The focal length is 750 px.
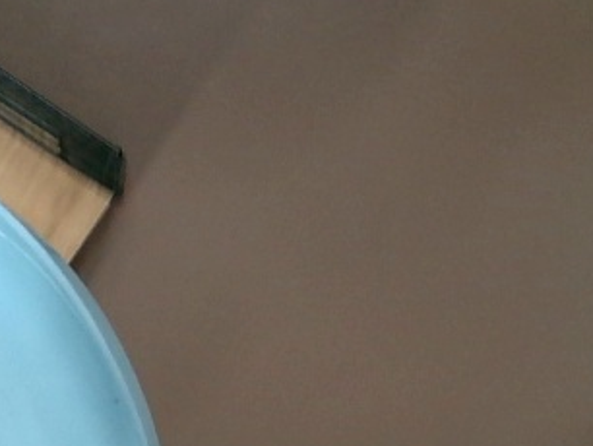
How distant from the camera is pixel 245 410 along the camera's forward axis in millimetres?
585

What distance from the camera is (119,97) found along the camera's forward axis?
0.525 metres

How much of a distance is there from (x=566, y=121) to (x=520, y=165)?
48mm

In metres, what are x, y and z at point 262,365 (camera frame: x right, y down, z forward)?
(-0.027, 0.111, 0.582)

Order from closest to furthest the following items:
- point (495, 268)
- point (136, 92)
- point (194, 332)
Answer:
point (136, 92) → point (194, 332) → point (495, 268)

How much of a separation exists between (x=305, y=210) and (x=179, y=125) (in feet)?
0.371

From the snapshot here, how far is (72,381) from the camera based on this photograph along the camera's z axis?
15.8 centimetres

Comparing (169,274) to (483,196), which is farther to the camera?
(483,196)

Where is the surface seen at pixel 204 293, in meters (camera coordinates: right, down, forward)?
(-0.070, 0.054, 0.562)

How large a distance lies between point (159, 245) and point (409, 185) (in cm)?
19.4

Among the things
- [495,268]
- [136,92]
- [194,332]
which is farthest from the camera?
[495,268]

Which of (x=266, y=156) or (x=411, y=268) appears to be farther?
(x=411, y=268)

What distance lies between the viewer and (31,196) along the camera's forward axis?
0.367 m

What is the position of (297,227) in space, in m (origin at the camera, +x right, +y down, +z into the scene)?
(-0.001, 0.004, 0.569)

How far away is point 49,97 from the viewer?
0.515 m

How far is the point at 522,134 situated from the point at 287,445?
0.990ft

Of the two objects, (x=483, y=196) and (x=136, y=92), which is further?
(x=483, y=196)

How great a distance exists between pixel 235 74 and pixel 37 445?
0.411 m

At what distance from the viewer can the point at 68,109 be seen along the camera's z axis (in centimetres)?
51.9

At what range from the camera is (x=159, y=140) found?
53.6 cm

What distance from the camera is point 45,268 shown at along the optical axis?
152 millimetres

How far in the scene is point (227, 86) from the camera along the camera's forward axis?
540mm

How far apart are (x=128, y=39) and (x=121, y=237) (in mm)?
140
